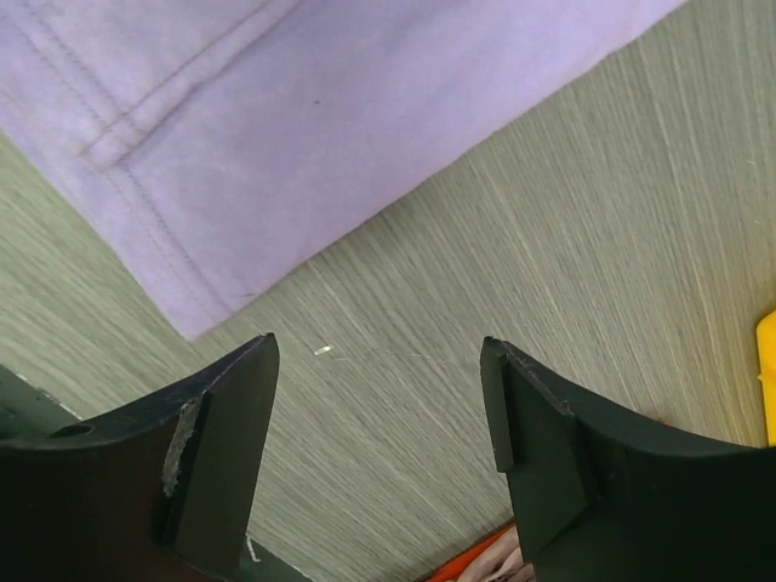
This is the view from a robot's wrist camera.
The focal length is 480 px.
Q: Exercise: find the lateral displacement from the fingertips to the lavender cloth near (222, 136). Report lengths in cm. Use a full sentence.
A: To be in line with the lavender cloth near (222, 136), the fingertips should slide 5.6 centimetres left.
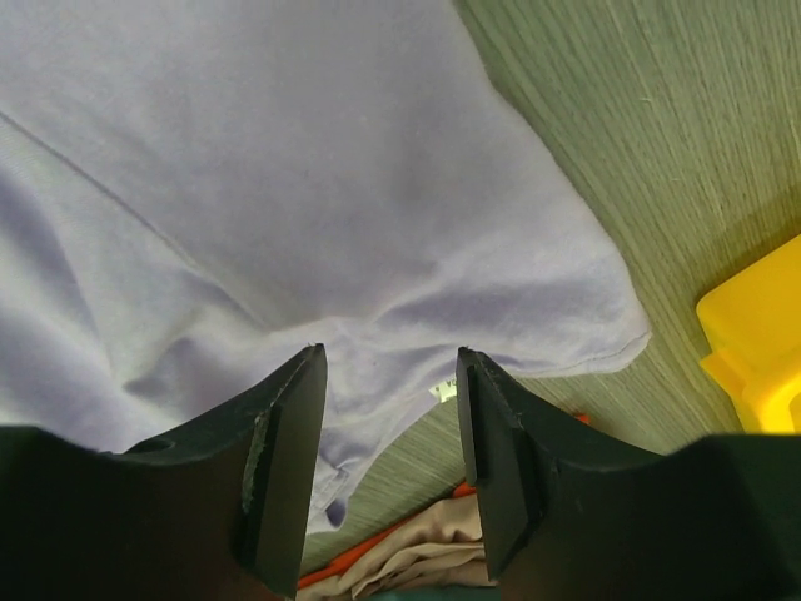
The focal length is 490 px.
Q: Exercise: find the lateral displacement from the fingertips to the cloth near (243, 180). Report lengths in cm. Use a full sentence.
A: To be in line with the cloth near (243, 180), the fingertips should slide 4.6 centimetres left.
